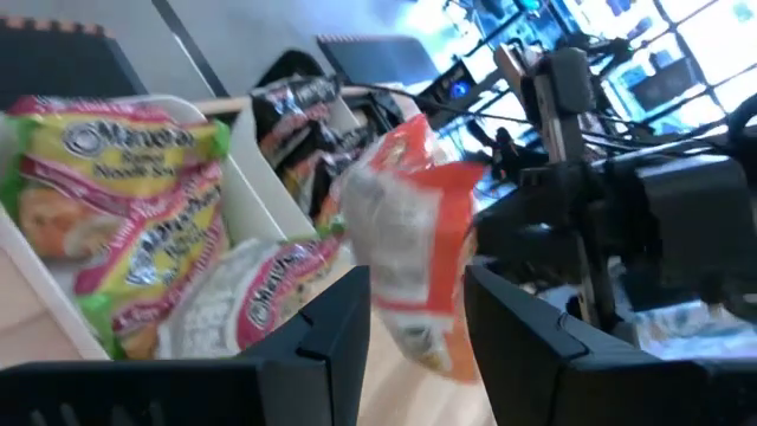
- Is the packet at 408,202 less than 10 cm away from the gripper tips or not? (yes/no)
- Yes.
